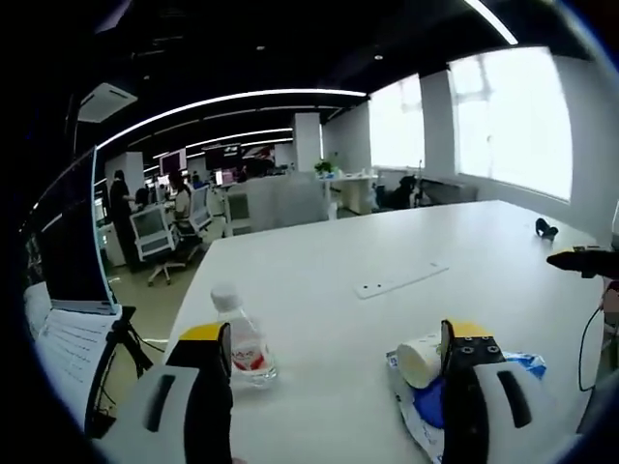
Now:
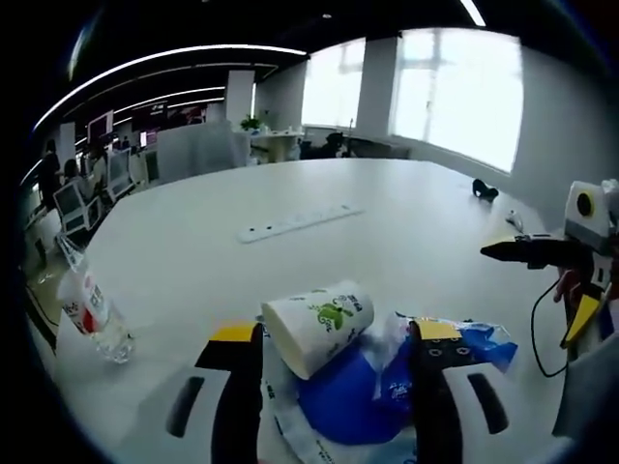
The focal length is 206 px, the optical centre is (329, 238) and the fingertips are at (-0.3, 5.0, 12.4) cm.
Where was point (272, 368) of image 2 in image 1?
[398, 384]
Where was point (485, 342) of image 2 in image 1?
[526, 366]
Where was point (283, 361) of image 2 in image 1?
[405, 379]
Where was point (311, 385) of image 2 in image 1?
[423, 392]
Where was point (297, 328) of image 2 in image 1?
[426, 358]
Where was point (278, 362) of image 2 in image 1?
[401, 380]
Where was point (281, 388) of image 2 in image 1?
[405, 395]
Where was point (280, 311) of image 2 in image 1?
[416, 348]
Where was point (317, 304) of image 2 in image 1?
[434, 344]
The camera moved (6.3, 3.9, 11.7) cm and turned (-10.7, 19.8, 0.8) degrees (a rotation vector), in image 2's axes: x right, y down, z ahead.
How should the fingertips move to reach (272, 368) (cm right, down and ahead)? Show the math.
Match in image 1: (398, 384)
Lens distortion: too large to triangulate
Estimated depth ≈ 15.3 cm
Right of the camera ≈ -5.2 cm
Down from the camera ≈ 11.8 cm
From the fingertips = (right, down, depth) − fingertips = (-5.2, 11.8, 15.3) − (-0.3, 5.0, 12.4) = (-4.9, 6.8, 2.9) cm
Would the fingertips close on that exact spot? no
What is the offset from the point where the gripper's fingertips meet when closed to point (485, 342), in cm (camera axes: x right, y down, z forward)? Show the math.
Match in image 1: (526, 366)
Lens distortion: too large to triangulate
Estimated depth ≈ 13.7 cm
Right of the camera ≈ 15.1 cm
Down from the camera ≈ 10.1 cm
From the fingertips = (right, down, depth) − fingertips = (15.1, 10.1, 13.7) − (-0.3, 5.0, 12.4) = (15.4, 5.1, 1.3) cm
Would the fingertips close on that exact spot? no
